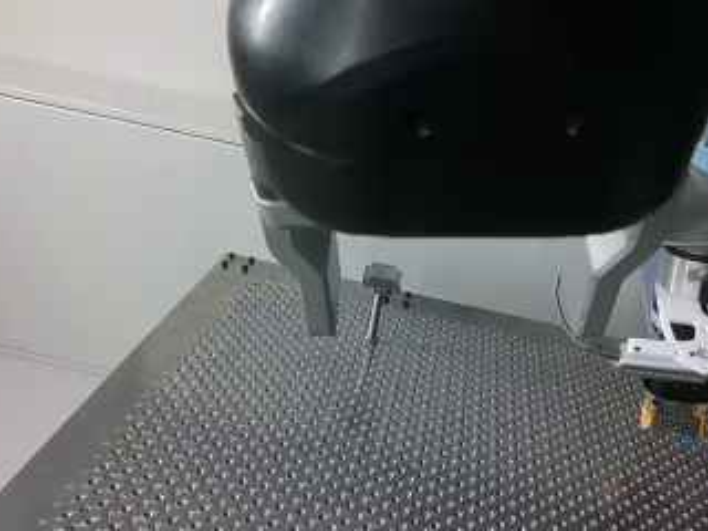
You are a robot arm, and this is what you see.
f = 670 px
- Give me the range from the camera to the spot at pixel (x=642, y=361). In mm, please.
- 584 mm
- Now determine: the spot at pixel (x=547, y=310) or the spot at pixel (x=102, y=324), which is farther from the camera?
- The spot at pixel (x=102, y=324)
- For the spot at pixel (x=308, y=352) and the spot at pixel (x=386, y=456), whose distance to the camera is larger?
- The spot at pixel (x=308, y=352)
- Where along the depth axis is the spot at pixel (x=410, y=476), counting from the camera? In mm, please.
- 653 mm
- depth from camera for the spot at pixel (x=459, y=388)
In mm, please.
- 801 mm
- Between the spot at pixel (x=547, y=310) and the spot at pixel (x=459, y=388), what's the distance? In mm, please.
- 671 mm
